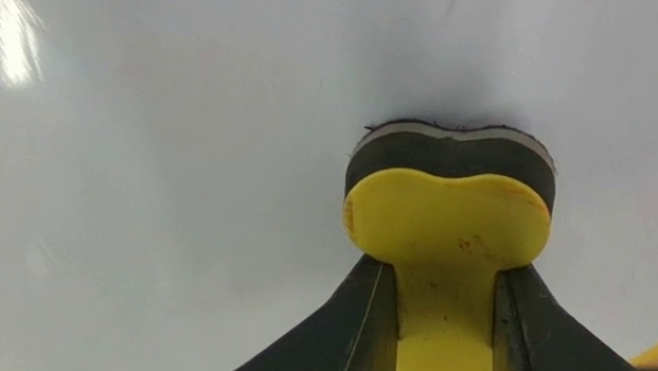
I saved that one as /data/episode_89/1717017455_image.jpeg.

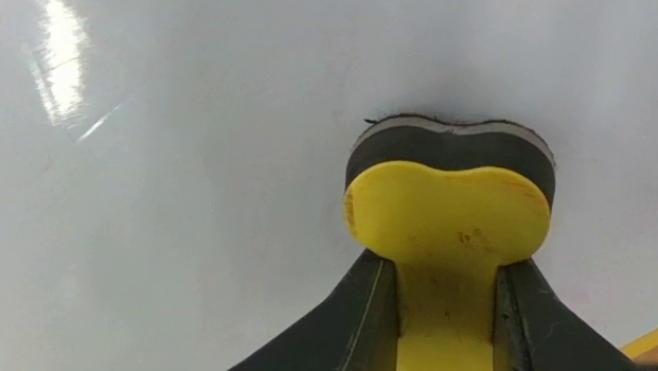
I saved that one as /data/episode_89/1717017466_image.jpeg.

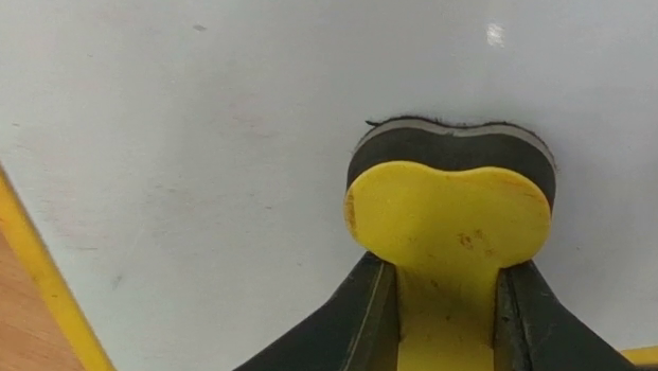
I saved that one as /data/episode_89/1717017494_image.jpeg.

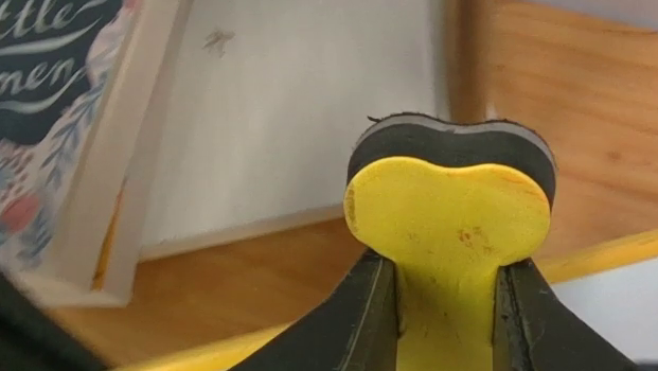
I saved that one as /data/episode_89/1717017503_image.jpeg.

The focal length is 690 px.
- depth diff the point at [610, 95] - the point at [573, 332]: 11.9 in
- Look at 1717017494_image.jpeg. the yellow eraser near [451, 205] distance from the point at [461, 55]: 1.3 in
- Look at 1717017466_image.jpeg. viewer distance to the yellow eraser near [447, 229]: 4.8 in
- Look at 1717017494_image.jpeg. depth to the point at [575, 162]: 5.7 in
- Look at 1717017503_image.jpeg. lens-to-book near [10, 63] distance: 13.0 in
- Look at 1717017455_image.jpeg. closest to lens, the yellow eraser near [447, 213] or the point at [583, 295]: the yellow eraser near [447, 213]
